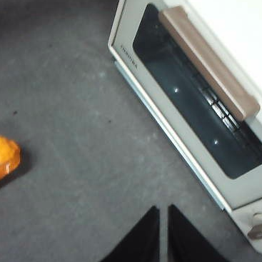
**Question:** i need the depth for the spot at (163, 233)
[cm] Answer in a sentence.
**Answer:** Seen from the camera, the spot at (163, 233) lies at a depth of 41.4 centimeters.

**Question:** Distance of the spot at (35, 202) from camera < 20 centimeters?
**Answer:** No

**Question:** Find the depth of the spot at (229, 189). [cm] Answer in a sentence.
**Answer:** The distance from the camera to the spot at (229, 189) is 40.0 centimeters.

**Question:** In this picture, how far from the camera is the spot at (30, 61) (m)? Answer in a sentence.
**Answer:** In this image, the depth of the spot at (30, 61) is roughly 0.472 meters.

